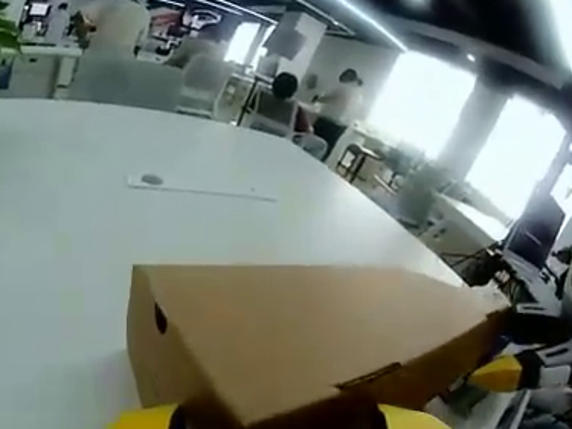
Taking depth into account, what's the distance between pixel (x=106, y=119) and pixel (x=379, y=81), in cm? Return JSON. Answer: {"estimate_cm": 530}
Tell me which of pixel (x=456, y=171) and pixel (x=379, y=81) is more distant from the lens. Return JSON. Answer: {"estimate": "pixel (x=379, y=81)"}
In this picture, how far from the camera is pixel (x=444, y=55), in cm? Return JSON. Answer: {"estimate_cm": 425}
